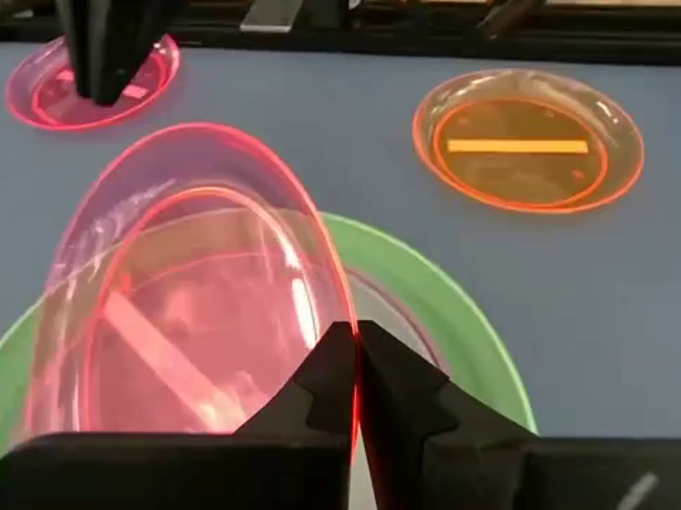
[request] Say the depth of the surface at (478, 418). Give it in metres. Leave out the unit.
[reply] 0.064
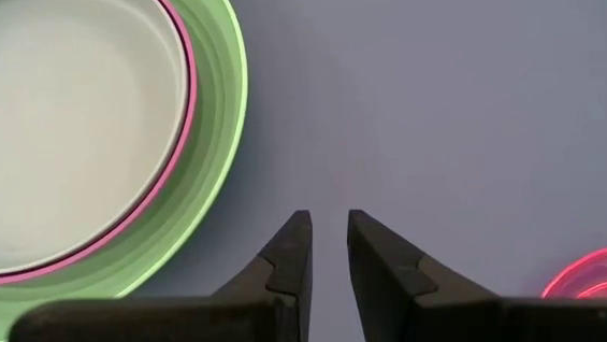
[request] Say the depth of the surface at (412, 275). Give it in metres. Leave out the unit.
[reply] 0.066
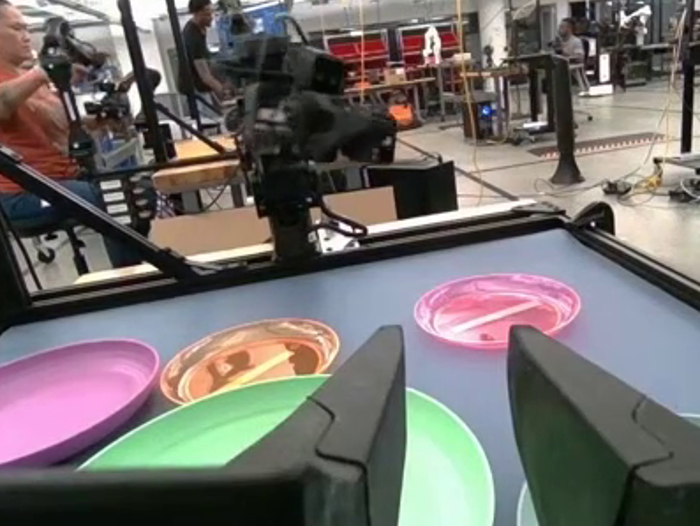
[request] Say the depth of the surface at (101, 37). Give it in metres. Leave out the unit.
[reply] 4.099
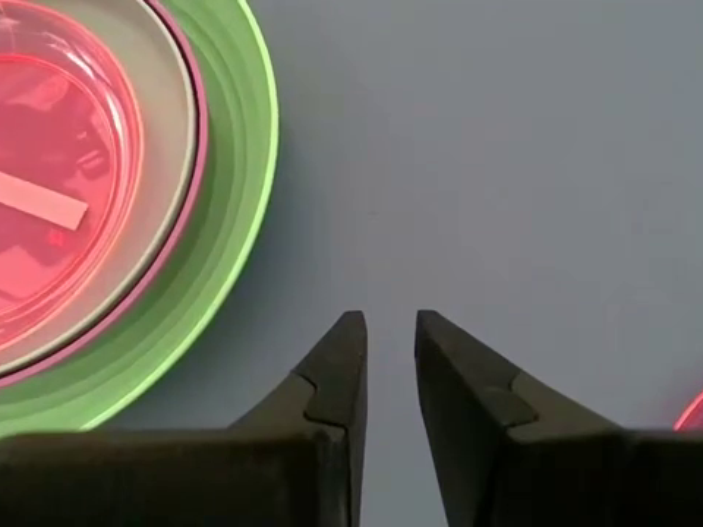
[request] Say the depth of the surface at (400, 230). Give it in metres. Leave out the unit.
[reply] 0.221
